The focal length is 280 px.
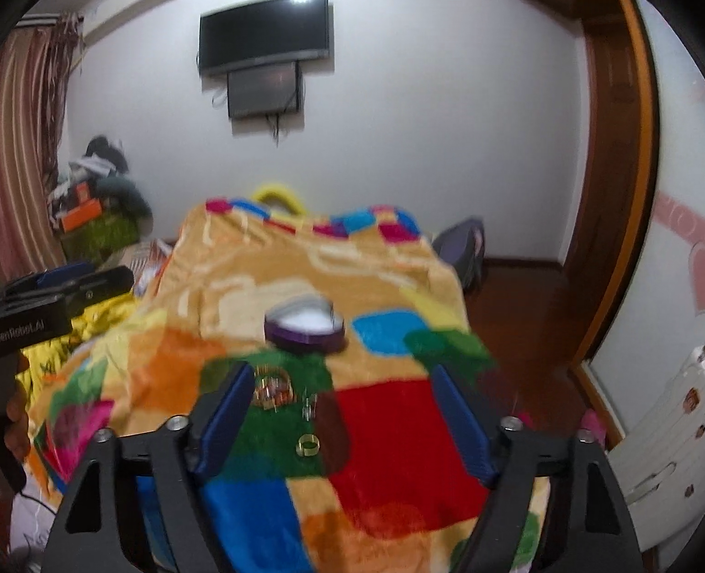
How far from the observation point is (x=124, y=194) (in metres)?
1.252

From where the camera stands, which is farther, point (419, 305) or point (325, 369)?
point (419, 305)

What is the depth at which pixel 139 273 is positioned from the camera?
0.911 metres

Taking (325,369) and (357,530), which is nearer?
(357,530)

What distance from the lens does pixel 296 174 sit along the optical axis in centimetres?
147.5

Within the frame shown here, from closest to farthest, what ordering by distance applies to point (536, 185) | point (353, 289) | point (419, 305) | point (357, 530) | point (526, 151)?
1. point (357, 530)
2. point (419, 305)
3. point (353, 289)
4. point (526, 151)
5. point (536, 185)

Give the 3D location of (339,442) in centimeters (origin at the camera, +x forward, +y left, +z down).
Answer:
(22.8, 1.1, 14.1)

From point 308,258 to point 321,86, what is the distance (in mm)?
1212

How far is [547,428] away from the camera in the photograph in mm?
761

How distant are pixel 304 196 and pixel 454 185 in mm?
883

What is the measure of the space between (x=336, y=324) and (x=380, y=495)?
217 millimetres

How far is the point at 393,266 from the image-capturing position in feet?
2.137

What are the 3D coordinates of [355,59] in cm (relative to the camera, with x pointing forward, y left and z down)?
(113.9, -3.0, -120.2)

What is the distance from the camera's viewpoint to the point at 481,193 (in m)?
1.548

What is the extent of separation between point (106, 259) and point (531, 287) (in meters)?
2.576

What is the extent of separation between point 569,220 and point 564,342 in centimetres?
103.6

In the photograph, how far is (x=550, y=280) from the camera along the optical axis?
167.3cm

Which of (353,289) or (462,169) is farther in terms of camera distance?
(462,169)

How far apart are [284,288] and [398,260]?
1.181ft

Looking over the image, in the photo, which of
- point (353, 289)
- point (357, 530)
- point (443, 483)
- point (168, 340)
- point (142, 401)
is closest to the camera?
point (357, 530)

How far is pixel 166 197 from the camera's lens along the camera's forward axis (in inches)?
57.88

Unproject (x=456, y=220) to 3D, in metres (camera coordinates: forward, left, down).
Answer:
(1.638, -0.647, -0.410)

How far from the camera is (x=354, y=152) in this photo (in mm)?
1423
